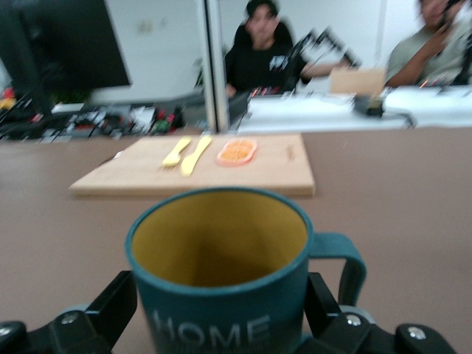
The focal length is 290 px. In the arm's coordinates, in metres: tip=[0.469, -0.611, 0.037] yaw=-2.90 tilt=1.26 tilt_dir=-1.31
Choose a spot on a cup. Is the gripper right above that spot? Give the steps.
Cup: pixel (221, 294)
Where the gripper would land: (226, 339)
Offset right in the image: about 0.009 m
Offset up in the image: about -0.056 m, ignoring height (the point only appears above the landing spot because of the viewpoint)
Image right, in the arm's axes = (cos(yaw), sin(yaw)) = (cos(-2.90), sin(-2.90)) = (-0.971, -0.239)
Image up, in the arm's axes = (-sin(yaw), cos(yaw)) = (0.239, -0.971)
Move = offset right * image right + offset up * image up = 0.009 * (-0.971, -0.239) + (-0.056) * (0.239, -0.971) = (-0.022, 0.052) m
New position = tip + move = (0.469, -0.611) + (-0.022, 0.052) = (0.447, -0.559) m
Distance to move = sqrt((-0.022)^2 + 0.052^2) = 0.056 m
Lined up (within 0.02 m)? 0.056 >= 0.02, so no
